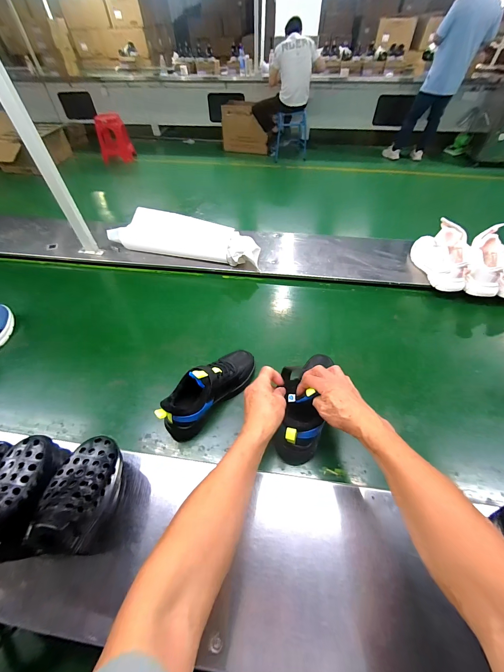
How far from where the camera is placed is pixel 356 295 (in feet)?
2.616

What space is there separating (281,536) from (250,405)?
20.8cm

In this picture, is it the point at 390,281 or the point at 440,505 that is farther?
the point at 390,281

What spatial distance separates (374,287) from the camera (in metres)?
0.824

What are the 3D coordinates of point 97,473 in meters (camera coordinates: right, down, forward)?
(-0.216, 0.193, 0.368)

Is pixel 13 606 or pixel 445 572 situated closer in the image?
pixel 445 572

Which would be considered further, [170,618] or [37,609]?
[37,609]

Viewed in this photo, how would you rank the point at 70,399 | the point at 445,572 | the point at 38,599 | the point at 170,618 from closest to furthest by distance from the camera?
the point at 170,618 → the point at 445,572 → the point at 38,599 → the point at 70,399

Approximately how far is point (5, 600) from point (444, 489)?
2.014 ft

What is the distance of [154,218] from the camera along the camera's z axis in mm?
920

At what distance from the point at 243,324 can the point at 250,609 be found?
55.8 cm

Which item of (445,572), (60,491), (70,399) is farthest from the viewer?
(70,399)

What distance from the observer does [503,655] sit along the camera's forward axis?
0.706ft

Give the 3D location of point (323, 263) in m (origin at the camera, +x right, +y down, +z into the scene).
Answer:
(0.235, -0.239, 0.863)

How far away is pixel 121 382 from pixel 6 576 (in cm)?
33.5

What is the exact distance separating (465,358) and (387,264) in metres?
0.364

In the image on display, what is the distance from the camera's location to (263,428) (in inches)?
15.88

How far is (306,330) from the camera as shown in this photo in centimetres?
73.4

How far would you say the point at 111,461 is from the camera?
0.389 metres

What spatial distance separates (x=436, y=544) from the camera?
28.5 centimetres

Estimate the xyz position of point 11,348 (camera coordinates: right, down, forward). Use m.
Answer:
(-0.617, 0.032, 0.676)

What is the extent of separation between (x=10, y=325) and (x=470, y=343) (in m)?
1.213

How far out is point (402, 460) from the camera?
340mm
